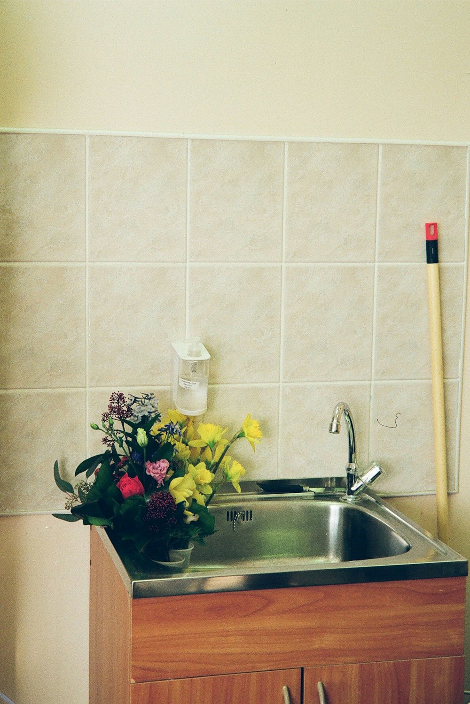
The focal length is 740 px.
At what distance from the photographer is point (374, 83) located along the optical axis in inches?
65.9

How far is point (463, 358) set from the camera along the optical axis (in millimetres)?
1781

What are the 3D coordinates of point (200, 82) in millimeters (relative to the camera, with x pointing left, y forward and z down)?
(74, 1597, -580)

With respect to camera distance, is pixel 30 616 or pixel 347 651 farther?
pixel 30 616

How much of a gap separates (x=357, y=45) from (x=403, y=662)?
1.29 meters

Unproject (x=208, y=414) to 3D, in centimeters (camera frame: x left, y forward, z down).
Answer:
(6, 168, 14)

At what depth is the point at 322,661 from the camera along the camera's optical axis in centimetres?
132

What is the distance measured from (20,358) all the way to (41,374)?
0.18 ft

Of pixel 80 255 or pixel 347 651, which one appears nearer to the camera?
pixel 347 651

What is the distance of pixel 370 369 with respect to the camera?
1.75 metres

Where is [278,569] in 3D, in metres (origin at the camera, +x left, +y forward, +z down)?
(-0.08, 1.29, 0.38)

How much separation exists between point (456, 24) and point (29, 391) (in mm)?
1264

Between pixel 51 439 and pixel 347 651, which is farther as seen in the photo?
pixel 51 439

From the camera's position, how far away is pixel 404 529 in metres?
1.53

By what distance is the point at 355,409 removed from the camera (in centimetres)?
175

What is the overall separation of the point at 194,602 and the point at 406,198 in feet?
3.34

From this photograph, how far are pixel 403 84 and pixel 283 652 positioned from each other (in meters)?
1.24

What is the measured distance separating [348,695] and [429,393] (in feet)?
2.40

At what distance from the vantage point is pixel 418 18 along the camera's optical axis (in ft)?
5.49

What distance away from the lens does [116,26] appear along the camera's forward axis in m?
1.55

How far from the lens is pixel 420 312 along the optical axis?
5.75 feet
